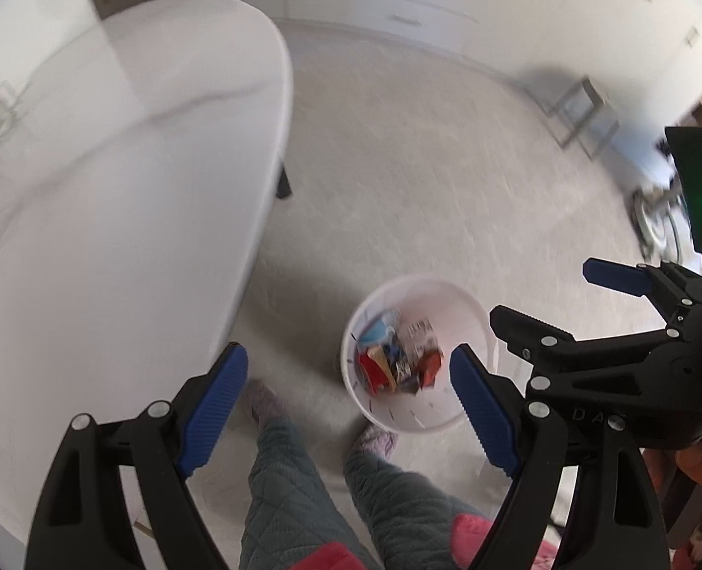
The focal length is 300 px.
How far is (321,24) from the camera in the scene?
1405 mm

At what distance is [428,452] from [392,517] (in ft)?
1.831

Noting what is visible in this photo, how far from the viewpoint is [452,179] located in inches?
44.98

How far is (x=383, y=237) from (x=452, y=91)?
1012mm

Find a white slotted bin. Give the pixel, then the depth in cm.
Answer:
(457, 312), 50.9 cm

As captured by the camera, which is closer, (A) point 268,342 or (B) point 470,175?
(A) point 268,342

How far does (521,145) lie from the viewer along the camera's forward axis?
1.251m

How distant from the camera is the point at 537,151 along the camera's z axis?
1256 mm

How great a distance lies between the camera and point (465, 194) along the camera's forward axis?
112.8cm

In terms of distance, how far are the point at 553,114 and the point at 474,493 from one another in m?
2.078

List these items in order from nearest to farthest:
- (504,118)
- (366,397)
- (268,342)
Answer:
(366,397)
(268,342)
(504,118)

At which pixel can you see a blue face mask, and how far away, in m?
(378,334), 0.565 m

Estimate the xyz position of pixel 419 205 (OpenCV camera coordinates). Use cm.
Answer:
(26.1, -29.8, 109.3)

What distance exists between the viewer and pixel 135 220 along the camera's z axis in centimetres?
22.0

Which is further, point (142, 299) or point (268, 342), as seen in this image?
point (268, 342)

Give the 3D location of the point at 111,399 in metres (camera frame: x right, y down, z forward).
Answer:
(-0.197, 0.097, 0.177)

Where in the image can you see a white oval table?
(109, 199)

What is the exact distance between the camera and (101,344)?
0.617 feet

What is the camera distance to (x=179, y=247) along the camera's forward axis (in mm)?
217

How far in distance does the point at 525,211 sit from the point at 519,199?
6.5 centimetres
